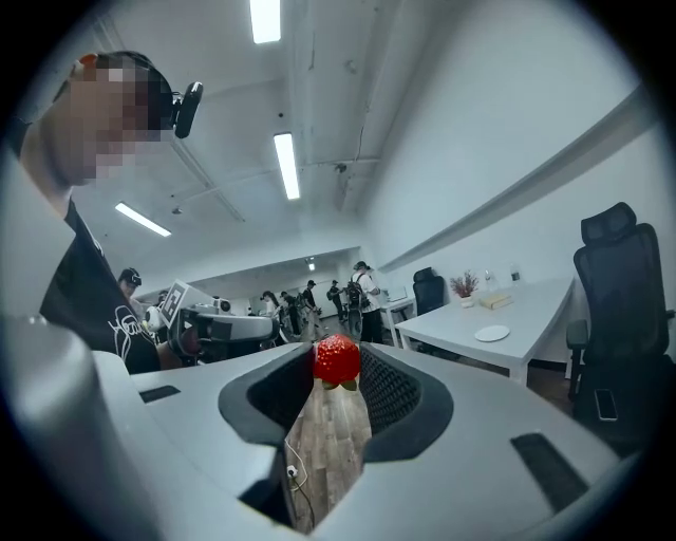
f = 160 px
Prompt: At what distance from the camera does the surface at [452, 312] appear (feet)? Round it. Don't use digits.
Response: Three feet

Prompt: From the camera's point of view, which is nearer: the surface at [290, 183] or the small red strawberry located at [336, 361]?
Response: The small red strawberry located at [336, 361]

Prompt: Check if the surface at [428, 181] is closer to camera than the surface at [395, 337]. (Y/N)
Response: Y

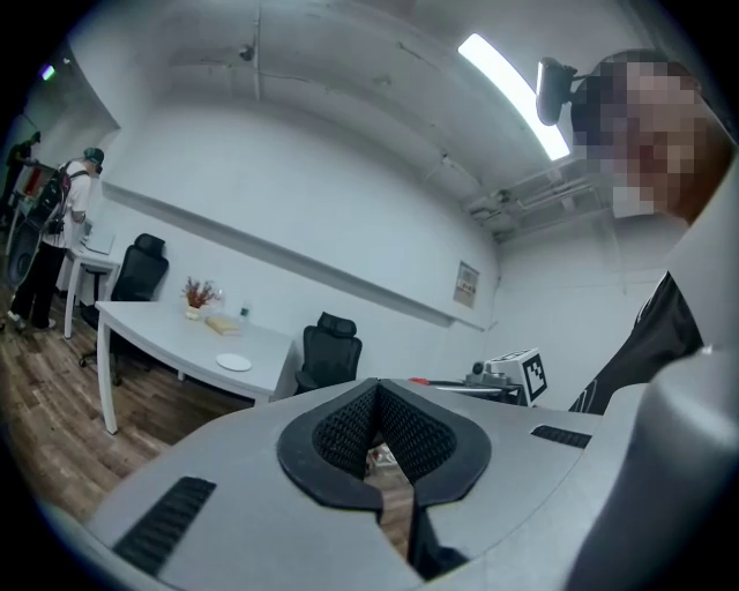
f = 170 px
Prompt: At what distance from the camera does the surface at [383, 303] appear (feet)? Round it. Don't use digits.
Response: Six feet

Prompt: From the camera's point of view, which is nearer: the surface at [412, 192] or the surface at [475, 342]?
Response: The surface at [412, 192]

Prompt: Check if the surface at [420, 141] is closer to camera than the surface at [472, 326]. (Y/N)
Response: Y

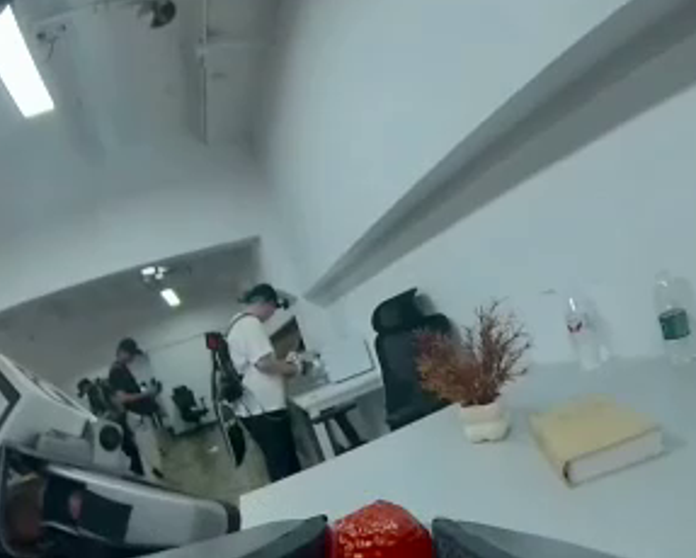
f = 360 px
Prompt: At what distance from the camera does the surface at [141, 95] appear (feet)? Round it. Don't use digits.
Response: Eight feet

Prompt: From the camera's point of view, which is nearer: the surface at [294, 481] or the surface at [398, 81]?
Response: The surface at [294, 481]

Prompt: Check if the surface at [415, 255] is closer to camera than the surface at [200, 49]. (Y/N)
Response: Y

